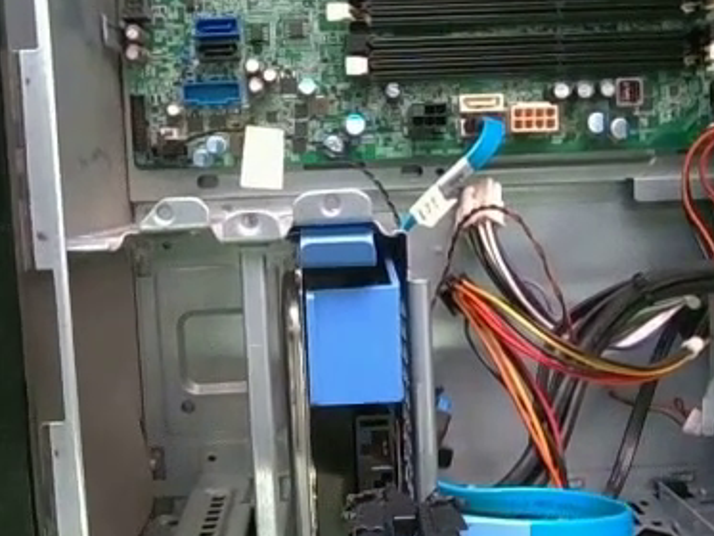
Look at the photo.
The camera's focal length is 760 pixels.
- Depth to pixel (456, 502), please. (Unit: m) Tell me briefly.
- Depth: 0.167 metres.
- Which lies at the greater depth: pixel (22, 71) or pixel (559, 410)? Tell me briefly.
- The farther one is pixel (559, 410).
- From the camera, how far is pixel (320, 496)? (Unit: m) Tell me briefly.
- That's 0.180 metres.
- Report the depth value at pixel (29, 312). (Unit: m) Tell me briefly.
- Approximately 0.155 metres.
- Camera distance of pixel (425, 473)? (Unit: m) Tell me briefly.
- Depth: 0.185 metres.
